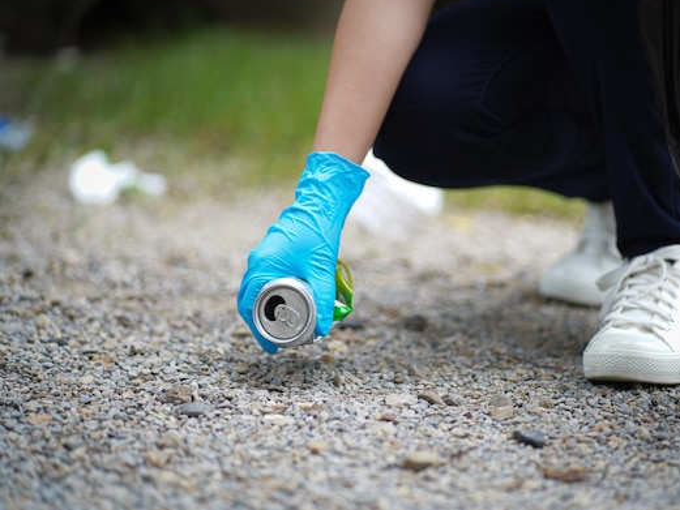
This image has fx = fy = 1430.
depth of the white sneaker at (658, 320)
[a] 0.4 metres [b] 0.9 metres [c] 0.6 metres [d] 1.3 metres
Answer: [d]
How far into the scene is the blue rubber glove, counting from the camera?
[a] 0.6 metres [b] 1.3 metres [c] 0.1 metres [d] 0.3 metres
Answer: [b]
